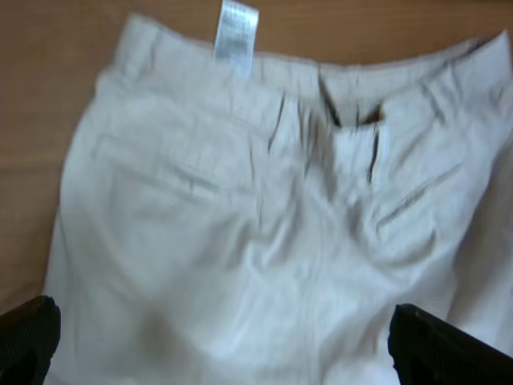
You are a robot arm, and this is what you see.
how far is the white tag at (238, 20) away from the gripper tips 30.7 centimetres.
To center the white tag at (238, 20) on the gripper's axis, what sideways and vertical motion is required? 1.1 centimetres right; 7.5 centimetres up.
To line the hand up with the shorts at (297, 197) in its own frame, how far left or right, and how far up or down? 6.6 centimetres right; 7.3 centimetres down.
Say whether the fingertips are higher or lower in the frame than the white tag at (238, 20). Lower.
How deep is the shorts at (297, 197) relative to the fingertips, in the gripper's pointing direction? 21.8 centimetres.
